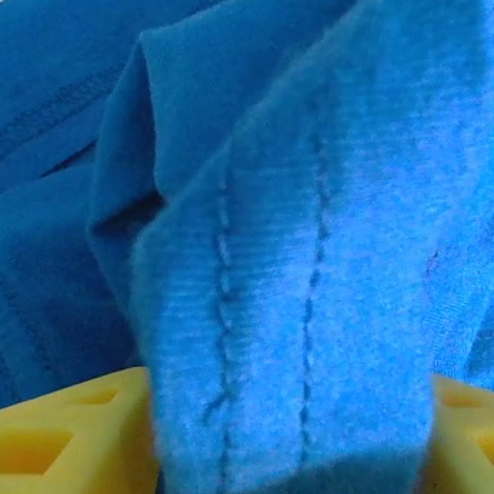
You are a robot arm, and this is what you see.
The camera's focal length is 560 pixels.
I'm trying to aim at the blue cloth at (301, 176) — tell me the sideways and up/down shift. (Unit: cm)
Right: 0 cm, up: 5 cm.
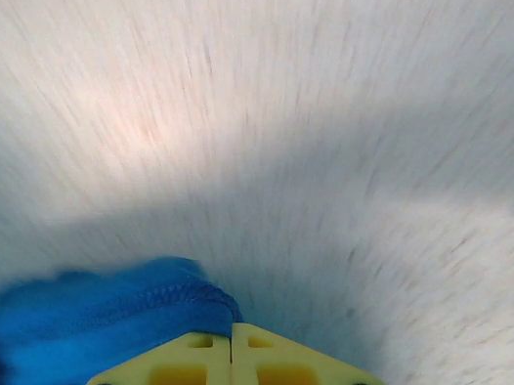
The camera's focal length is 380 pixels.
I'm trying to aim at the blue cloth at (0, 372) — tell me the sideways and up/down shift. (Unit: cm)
Left: 13 cm, down: 12 cm.
